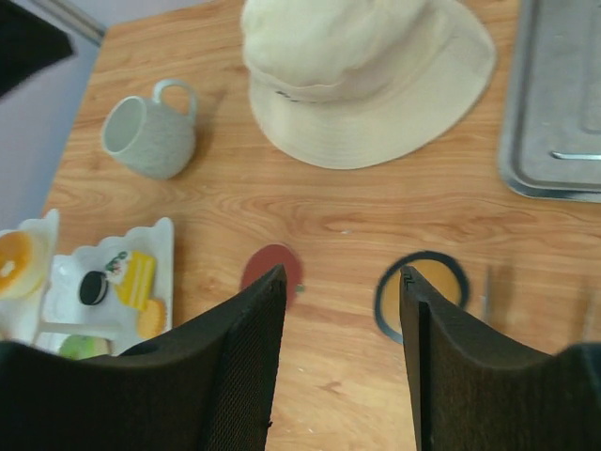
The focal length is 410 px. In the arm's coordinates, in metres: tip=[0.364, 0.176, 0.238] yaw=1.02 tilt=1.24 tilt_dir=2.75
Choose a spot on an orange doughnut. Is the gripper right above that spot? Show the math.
Orange doughnut: at (3, 265)
Spot straight below the gripper: (462, 327)
Offset right in the image ≈ -0.387 m
Offset up in the image ≈ 0.053 m
Image right, in the arm's axes = (cos(yaw), sin(yaw)) = (cos(1.02), sin(1.02)) = (0.523, 0.852)
Image up, in the arm's axes = (-sin(yaw), cos(yaw)) = (-0.852, 0.523)
Move = offset right × image right + offset up × image up = -0.387 × (0.523, 0.852) + 0.053 × (-0.852, 0.523) = (-0.248, -0.302) m
Goal = tip + move = (0.364, 0.176) + (-0.248, -0.302) = (0.116, -0.126) m
Length of the move = √((-0.248)² + (-0.302)²) = 0.391 m
Lined up (within 0.02 m)? 0.391 ≥ 0.02, so no
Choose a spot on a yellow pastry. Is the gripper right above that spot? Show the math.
Yellow pastry: at (135, 279)
Spot straight below the gripper: (462, 327)
Offset right in the image ≈ -0.377 m
Offset up in the image ≈ 0.064 m
Image right, in the arm's axes = (cos(yaw), sin(yaw)) = (cos(1.02), sin(1.02)) = (0.523, 0.852)
Image up, in the arm's axes = (-sin(yaw), cos(yaw)) = (-0.852, 0.523)
Move = offset right × image right + offset up × image up = -0.377 × (0.523, 0.852) + 0.064 × (-0.852, 0.523) = (-0.252, -0.288) m
Goal = tip + move = (0.364, 0.176) + (-0.252, -0.288) = (0.112, -0.112) m
Length of the move = √((-0.252)² + (-0.288)²) = 0.383 m
Lined up (within 0.02 m)? 0.383 ≥ 0.02, so no
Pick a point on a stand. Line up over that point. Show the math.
Stand: at (159, 235)
Spot straight below the gripper: (462, 327)
Offset right in the image ≈ -0.364 m
Offset up in the image ≈ 0.121 m
Image right, in the arm's axes = (cos(yaw), sin(yaw)) = (cos(1.02), sin(1.02)) = (0.523, 0.852)
Image up, in the arm's axes = (-sin(yaw), cos(yaw)) = (-0.852, 0.523)
Move = offset right × image right + offset up × image up = -0.364 × (0.523, 0.852) + 0.121 × (-0.852, 0.523) = (-0.293, -0.247) m
Goal = tip + move = (0.364, 0.176) + (-0.293, -0.247) = (0.071, -0.071) m
Length of the move = √((-0.293)² + (-0.247)²) = 0.383 m
Lined up before moving (within 0.02 m)? 0.383 ≥ 0.02, so no
